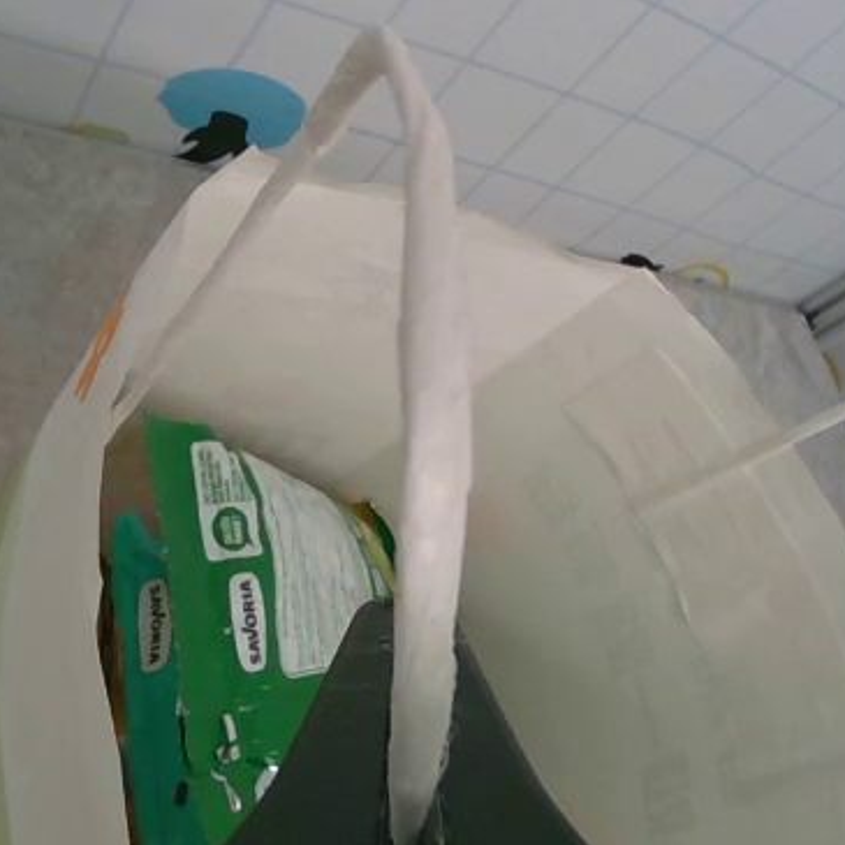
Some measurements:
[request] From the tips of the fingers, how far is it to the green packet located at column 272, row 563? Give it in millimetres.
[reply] 131 mm
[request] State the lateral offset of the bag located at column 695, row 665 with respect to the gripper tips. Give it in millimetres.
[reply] right by 82 mm
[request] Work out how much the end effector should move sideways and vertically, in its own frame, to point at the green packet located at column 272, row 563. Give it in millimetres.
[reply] left by 31 mm; down by 78 mm
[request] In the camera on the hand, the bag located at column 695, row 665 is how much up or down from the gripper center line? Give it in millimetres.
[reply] down by 122 mm
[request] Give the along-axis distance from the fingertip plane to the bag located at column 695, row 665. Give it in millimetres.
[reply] 109 mm
